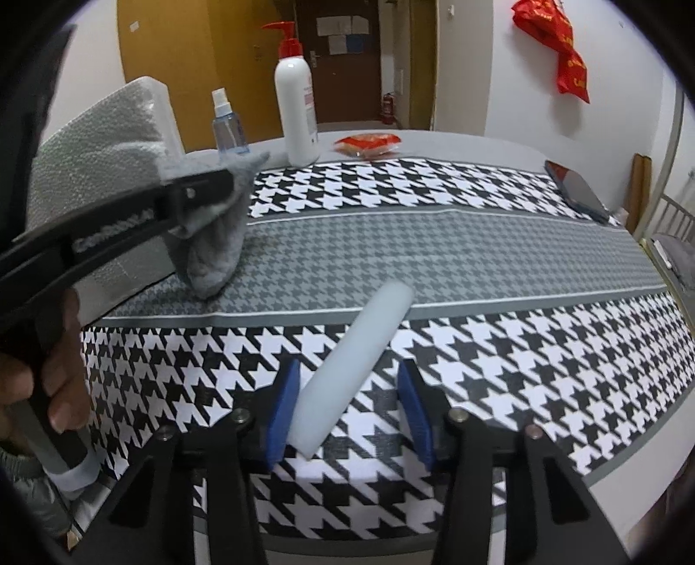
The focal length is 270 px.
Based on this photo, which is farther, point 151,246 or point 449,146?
point 449,146

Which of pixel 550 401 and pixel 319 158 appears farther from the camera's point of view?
pixel 319 158

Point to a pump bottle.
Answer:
[298, 113]

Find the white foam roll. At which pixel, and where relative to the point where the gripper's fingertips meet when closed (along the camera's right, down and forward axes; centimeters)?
[356, 361], offset (0.3, -0.4, -0.1)

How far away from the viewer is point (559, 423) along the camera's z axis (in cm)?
9.9

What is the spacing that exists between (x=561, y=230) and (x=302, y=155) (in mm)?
312

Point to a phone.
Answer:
(576, 191)

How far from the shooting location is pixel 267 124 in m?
1.64

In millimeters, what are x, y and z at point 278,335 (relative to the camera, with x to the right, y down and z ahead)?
(-41, 23, 152)

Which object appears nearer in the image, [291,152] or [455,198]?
[455,198]

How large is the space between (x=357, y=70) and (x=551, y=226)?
12.224 ft

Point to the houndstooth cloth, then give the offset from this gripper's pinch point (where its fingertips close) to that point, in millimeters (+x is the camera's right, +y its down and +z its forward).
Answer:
(500, 361), offset (85, 1, 1)

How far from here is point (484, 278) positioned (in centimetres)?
17.1

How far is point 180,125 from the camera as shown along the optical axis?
1.00 m

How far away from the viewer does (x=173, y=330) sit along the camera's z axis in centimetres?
15.8

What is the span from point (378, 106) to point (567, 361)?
153.71 inches

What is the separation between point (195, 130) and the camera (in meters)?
1.04

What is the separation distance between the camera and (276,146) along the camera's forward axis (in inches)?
15.09

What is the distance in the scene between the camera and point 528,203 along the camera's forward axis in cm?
24.0

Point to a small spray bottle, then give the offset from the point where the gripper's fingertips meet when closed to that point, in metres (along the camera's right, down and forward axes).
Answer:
(228,126), offset (-0.163, -0.265, 0.152)

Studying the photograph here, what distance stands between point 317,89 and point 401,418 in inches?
154.17

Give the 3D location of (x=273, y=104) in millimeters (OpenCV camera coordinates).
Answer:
(-617, -1563, 1703)

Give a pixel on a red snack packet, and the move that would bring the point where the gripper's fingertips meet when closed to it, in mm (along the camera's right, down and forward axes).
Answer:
[369,144], offset (26, -228, 168)
